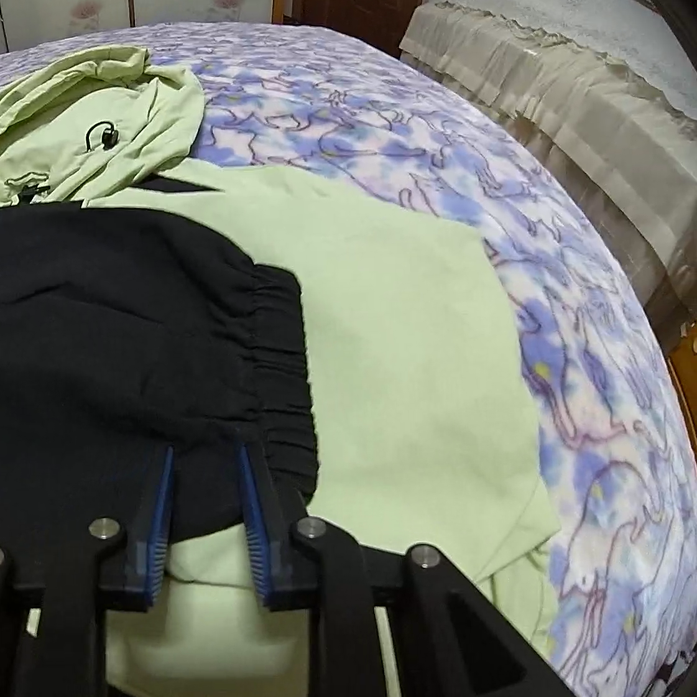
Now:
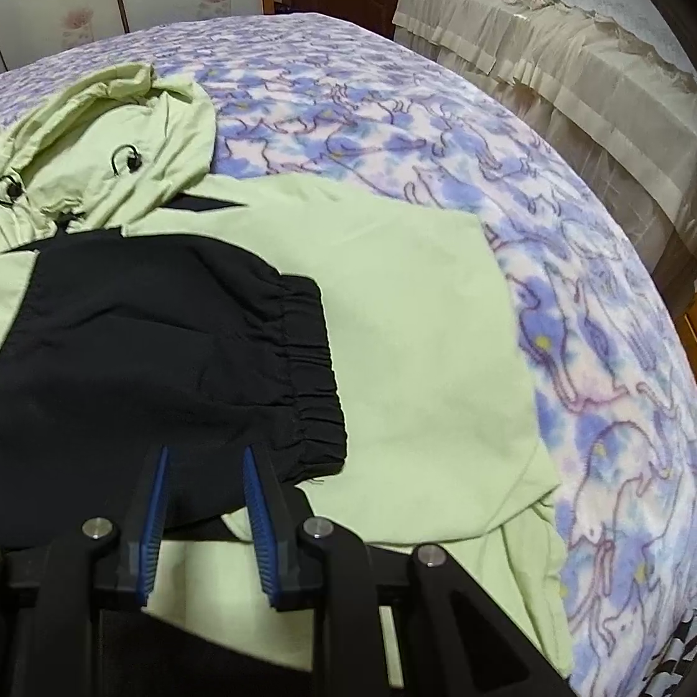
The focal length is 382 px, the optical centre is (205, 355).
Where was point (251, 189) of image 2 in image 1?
[232, 177]
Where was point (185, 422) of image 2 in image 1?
[120, 426]
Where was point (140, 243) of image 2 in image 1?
[99, 216]
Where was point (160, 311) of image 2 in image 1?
[108, 293]
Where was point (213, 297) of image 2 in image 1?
[172, 283]
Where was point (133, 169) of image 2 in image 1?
[108, 146]
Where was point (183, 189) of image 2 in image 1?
[157, 170]
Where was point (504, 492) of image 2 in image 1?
[499, 537]
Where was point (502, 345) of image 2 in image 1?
[500, 369]
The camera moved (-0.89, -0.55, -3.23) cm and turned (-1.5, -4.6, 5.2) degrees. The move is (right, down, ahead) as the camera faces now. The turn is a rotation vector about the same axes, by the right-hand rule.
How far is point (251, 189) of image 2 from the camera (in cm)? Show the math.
Match in image 1: (232, 177)
Lens distortion: too large to triangulate
Depth: about 27.3 cm
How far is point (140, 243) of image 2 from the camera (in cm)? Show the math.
Match in image 1: (99, 216)
Lens distortion: too large to triangulate
Depth: about 22.7 cm
